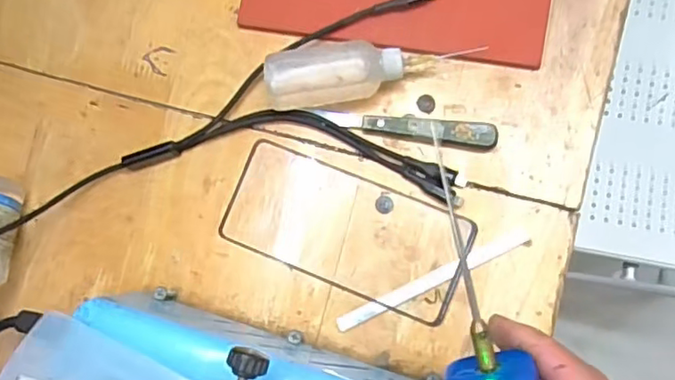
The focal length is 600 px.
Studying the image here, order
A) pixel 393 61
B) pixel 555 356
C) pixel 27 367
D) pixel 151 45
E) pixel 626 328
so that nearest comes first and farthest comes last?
pixel 555 356 < pixel 27 367 < pixel 393 61 < pixel 151 45 < pixel 626 328

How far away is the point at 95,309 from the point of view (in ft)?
1.05

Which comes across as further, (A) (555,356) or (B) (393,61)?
(B) (393,61)

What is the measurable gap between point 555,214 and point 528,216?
0.64 inches

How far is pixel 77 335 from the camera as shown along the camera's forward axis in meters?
0.27

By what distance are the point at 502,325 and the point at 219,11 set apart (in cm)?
27.9

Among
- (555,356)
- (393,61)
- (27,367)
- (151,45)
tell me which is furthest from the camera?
(151,45)

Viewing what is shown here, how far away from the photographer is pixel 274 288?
0.39m

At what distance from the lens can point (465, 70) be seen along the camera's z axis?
15.40 inches

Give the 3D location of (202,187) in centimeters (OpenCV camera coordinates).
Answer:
(-9.0, -0.2, 40.3)

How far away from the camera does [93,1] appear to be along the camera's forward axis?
1.367 feet

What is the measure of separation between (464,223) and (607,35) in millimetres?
151

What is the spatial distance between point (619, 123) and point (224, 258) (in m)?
0.47

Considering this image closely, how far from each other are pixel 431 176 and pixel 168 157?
17.6 centimetres

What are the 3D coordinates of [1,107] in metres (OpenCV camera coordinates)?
(-0.231, -0.057, 0.418)

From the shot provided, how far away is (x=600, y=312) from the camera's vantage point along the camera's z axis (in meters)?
1.00

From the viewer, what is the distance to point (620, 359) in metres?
1.02

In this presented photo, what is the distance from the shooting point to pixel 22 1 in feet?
1.38

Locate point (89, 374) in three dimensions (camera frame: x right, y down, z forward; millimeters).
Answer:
(-108, 80, 263)

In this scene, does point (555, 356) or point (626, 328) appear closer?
point (555, 356)

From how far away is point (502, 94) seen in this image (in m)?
0.39

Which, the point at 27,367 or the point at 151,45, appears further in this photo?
the point at 151,45

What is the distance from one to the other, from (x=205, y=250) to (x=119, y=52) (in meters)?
0.15
